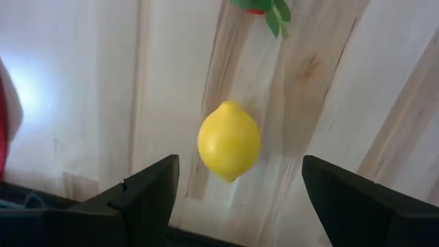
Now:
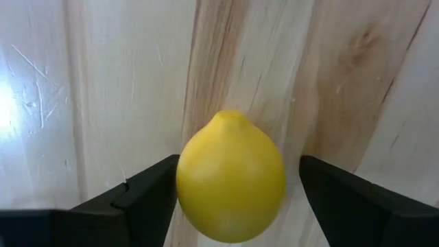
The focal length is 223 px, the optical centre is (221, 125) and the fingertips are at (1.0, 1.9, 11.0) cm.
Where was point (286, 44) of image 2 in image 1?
[264, 65]
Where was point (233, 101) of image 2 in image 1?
[233, 96]
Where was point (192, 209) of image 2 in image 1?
[205, 156]
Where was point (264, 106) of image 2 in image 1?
[252, 100]
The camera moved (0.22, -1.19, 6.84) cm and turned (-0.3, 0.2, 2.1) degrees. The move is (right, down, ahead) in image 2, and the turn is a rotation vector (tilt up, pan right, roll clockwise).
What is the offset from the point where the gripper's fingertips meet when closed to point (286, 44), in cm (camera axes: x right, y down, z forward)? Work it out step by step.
In image 1: (264, 65)
Lens distortion: small
Corrected for the turn = (264, 65) rotated by (0.3, -0.2, -2.1) degrees = (261, 62)
Parallax in x = 261 - 286 = -25 px
Pixels from centre = 261 - 221 = 40 px
Depth = (focal length * move right - pixels from centre * move ahead) / parallax = (223 * 0.22 - 40 * 6.84) / (-25) = (49.06 - 273.6) / (-25) = -224.54 / (-25) = 9.0 cm
Right of the camera = (x - centre x) * depth / focal length = (286 - 221) * 9.0 / 223 = 2.6 cm
Down from the camera = (y - centre y) * depth / focal length = (44 - 125) * 9.0 / 223 = -3.3 cm
Offset = (right, down, depth) - fingertips = (2.6, -3.3, 9.0) - (1.0, 1.9, 11.0) = (1.6, -5.2, -2.0) cm
Between the fingers? no
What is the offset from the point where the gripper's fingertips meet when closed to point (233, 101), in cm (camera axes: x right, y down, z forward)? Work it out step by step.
In image 1: (233, 96)
Lens distortion: small
Corrected for the turn = (233, 96) rotated by (0.3, -0.2, -2.1) degrees = (231, 94)
Parallax in y = 94 - 101 = -7 px, too small to triangulate
Depth by eye ~ 10.3 cm
Right of the camera = (x - centre x) * depth / focal length = (233 - 221) * 10.3 / 223 = 0.6 cm
Down from the camera = (y - centre y) * depth / focal length = (101 - 125) * 10.3 / 223 = -1.1 cm
Offset = (right, down, depth) - fingertips = (0.6, -1.1, 10.3) - (1.0, 1.9, 11.0) = (-0.4, -3.0, -0.7) cm
Between the fingers? no
